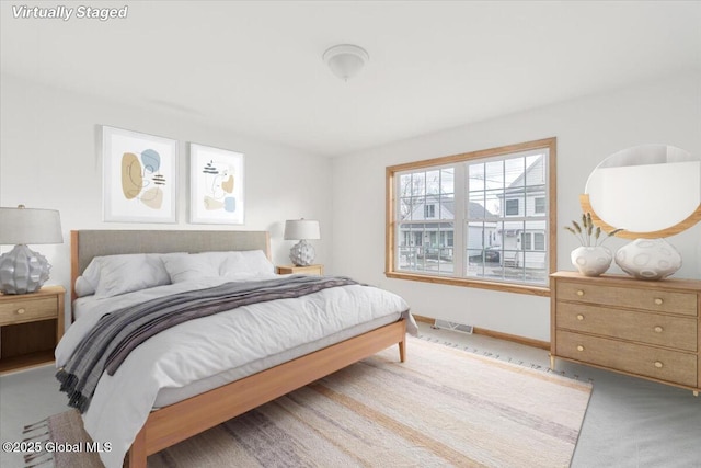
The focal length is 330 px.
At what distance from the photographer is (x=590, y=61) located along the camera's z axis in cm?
242

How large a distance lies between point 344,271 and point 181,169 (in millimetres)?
2693

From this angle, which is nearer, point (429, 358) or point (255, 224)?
point (429, 358)

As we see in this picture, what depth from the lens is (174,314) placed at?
180 centimetres

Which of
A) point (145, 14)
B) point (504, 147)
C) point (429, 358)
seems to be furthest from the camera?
point (504, 147)

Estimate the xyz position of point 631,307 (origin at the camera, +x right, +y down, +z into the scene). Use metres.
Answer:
(2.05, 0.53, 2.38)

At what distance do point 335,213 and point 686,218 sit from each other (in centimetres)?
402

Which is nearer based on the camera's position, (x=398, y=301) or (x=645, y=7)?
(x=645, y=7)

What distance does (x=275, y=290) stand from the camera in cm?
237

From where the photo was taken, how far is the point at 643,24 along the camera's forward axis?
2.00m

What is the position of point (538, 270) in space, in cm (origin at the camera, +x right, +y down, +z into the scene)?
(198, 38, 344)

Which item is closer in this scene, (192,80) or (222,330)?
(222,330)

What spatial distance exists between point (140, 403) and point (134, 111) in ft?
10.2

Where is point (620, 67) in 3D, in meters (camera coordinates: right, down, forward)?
(2.06, -1.27, 2.50)

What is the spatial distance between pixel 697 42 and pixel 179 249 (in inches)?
183

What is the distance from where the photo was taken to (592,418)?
206 centimetres

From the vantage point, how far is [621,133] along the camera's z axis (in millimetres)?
2873

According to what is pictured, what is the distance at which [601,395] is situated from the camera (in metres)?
2.35

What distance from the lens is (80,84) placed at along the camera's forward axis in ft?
9.28

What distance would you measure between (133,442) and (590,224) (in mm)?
3385

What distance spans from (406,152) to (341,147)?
993 millimetres

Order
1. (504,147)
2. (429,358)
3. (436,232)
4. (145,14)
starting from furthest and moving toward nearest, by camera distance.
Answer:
(436,232) > (504,147) > (429,358) > (145,14)

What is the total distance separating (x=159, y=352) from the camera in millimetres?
1489
